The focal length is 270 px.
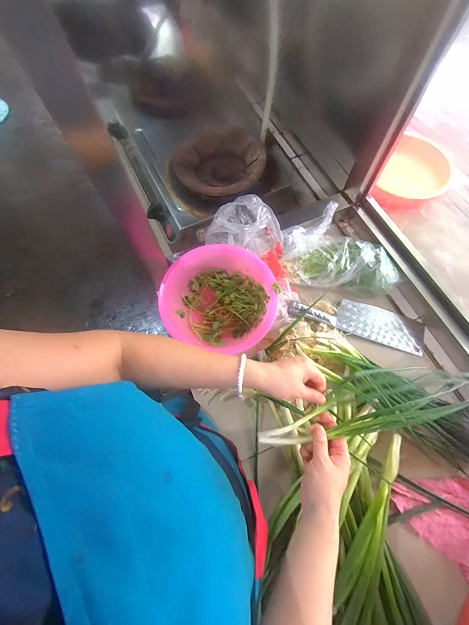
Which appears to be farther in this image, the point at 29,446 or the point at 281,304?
the point at 281,304

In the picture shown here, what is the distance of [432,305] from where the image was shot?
632 mm

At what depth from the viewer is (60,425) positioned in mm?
187

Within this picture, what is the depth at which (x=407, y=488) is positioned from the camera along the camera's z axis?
49.2cm

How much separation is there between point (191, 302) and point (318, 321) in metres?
0.29

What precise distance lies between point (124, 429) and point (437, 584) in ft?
1.95

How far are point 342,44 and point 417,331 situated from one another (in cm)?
76.3

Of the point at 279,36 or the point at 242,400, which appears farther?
the point at 279,36

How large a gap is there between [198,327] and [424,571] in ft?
1.93

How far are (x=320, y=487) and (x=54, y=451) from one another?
0.31 meters

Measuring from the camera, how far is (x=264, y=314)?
59.3 centimetres

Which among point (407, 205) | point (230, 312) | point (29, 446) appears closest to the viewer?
point (29, 446)

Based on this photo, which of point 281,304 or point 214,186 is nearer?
point 281,304

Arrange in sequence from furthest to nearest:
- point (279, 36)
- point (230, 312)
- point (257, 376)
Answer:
point (279, 36), point (230, 312), point (257, 376)

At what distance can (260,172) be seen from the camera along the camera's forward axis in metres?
0.70

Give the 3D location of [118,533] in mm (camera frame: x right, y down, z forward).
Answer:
(-73, 138, 172)

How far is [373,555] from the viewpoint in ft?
1.39

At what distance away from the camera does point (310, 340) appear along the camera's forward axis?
1.879ft

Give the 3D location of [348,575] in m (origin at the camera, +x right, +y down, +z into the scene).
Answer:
(0.172, 0.398, 0.415)

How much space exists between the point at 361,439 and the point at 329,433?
0.471 feet

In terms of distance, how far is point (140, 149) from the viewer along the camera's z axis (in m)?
0.98

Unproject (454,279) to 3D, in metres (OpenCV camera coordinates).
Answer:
(1.434, -0.215, 1.786)

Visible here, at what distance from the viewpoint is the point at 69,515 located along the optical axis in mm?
161
